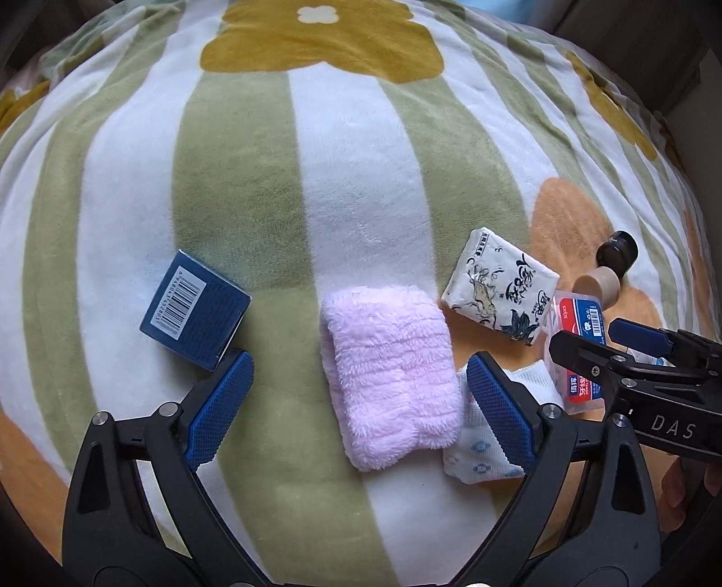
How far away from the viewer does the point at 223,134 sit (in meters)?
0.136

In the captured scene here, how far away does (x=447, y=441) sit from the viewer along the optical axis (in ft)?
0.336

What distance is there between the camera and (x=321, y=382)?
12.6 cm

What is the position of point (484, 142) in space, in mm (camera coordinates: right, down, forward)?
(93, -104, 177)

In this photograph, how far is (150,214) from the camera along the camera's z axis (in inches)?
4.73

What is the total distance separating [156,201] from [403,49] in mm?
247

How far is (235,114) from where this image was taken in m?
0.141

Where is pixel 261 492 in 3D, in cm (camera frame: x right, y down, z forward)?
(-5.1, 10.7, 10.3)

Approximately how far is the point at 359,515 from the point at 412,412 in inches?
2.85

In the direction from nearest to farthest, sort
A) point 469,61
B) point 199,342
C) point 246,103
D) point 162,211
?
point 199,342 < point 162,211 < point 246,103 < point 469,61

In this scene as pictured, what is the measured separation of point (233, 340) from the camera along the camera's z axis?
124 mm

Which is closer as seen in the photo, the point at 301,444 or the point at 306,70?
the point at 301,444

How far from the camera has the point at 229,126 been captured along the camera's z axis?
139mm

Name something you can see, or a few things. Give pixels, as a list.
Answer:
- folded pink towel [390, 375]

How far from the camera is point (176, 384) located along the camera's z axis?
0.110m

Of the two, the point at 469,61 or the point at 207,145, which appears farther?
the point at 469,61

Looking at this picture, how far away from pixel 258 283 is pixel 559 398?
166 mm

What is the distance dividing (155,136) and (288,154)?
0.311 feet
